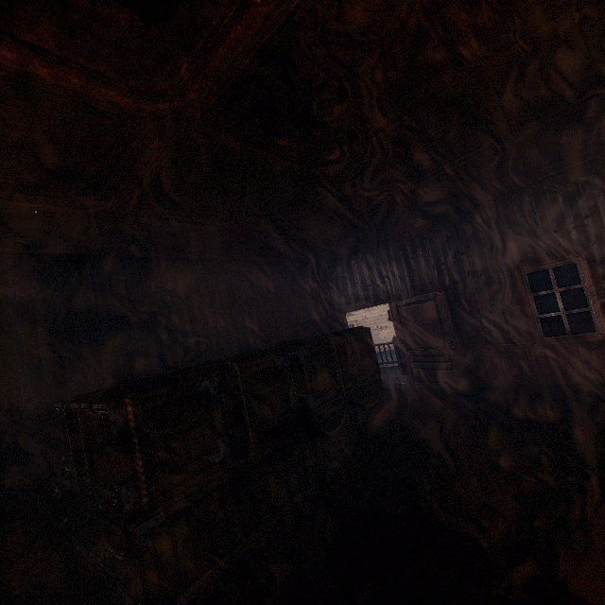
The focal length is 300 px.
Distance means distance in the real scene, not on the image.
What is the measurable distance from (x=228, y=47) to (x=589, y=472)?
4920 millimetres

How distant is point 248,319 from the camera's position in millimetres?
6457

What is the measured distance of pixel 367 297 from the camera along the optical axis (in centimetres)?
816

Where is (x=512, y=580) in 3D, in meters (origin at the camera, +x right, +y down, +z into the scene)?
(1.47, 1.95, 2.12)

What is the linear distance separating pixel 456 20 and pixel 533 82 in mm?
1529

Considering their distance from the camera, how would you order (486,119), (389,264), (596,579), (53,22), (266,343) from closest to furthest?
(53,22) < (596,579) < (486,119) < (266,343) < (389,264)

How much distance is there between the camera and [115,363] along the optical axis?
177 inches

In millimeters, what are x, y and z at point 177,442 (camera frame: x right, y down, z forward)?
(-1114, 1249, 2691)

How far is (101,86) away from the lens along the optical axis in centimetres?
208

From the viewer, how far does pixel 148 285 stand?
16.7ft

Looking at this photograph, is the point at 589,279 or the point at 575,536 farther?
the point at 589,279

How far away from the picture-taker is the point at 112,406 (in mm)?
2359

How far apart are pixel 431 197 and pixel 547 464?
14.9 ft

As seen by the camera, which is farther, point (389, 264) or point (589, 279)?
point (389, 264)

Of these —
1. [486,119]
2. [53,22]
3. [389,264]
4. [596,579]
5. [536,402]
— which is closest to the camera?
[53,22]

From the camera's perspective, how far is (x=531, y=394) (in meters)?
5.42

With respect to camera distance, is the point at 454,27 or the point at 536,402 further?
the point at 536,402

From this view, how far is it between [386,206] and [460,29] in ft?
11.6

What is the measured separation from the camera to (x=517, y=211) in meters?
5.89

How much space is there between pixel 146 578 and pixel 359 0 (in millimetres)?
4266

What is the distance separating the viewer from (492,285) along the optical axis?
20.6 feet

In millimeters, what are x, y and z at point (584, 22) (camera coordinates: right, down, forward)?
(2274, -2258, 2438)

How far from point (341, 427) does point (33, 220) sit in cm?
480
